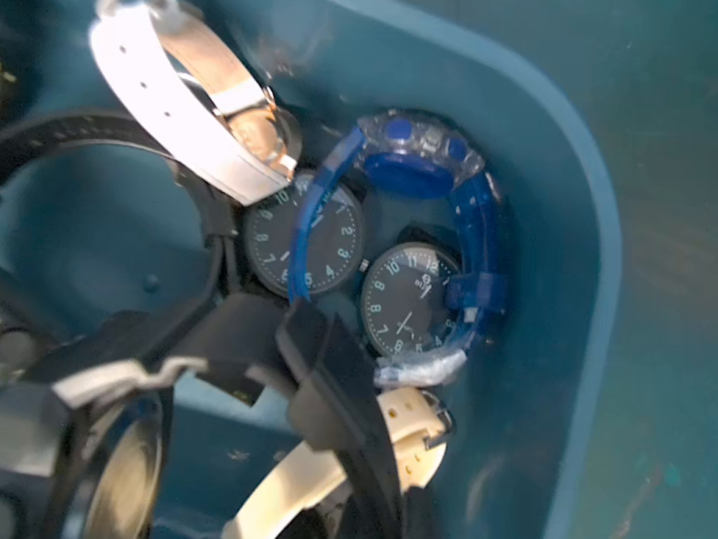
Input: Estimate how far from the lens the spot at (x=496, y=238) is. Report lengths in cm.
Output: I'd estimate 15.5cm.
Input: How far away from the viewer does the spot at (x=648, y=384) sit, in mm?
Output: Maybe 194mm.
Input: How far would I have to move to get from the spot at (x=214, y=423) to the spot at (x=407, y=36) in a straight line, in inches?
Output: Close to 5.1in.
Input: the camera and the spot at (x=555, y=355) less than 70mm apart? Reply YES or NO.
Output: NO
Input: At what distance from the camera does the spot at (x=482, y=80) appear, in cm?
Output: Approximately 12.5cm.
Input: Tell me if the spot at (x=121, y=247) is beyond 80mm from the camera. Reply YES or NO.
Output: YES
